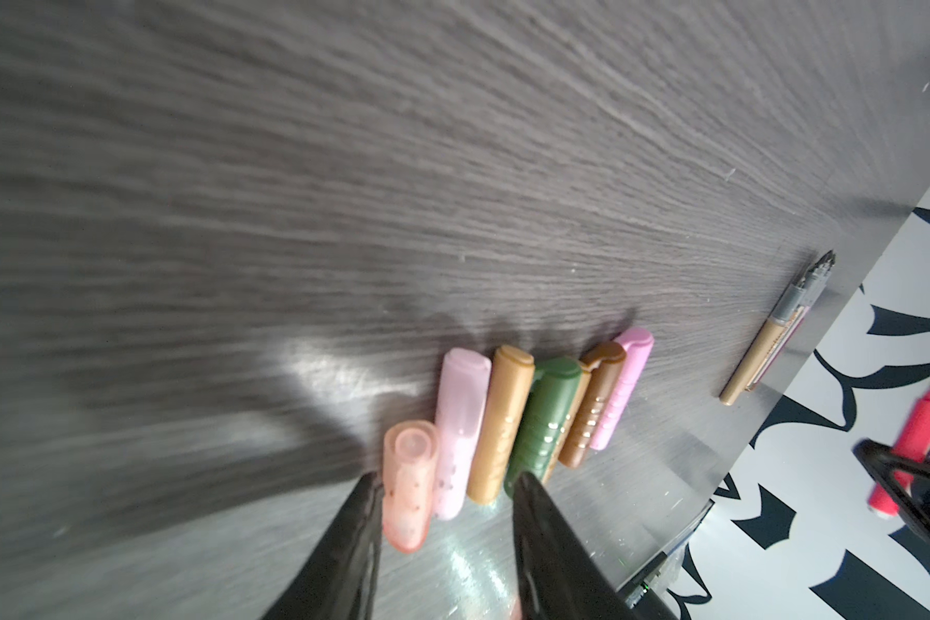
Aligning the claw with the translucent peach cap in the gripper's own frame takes 9 millimetres left and 3 millimetres up.
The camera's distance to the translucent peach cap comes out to 94 millimetres.
